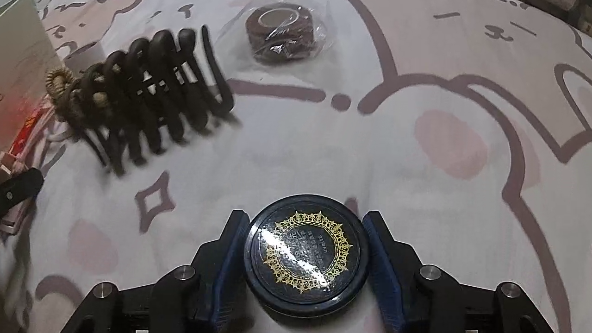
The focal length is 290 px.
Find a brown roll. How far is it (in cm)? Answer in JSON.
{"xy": [279, 28], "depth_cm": 17.9}
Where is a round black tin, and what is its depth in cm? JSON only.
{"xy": [305, 246], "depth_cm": 9.8}
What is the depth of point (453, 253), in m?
0.109
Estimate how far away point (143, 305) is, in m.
0.063
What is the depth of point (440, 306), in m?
0.060
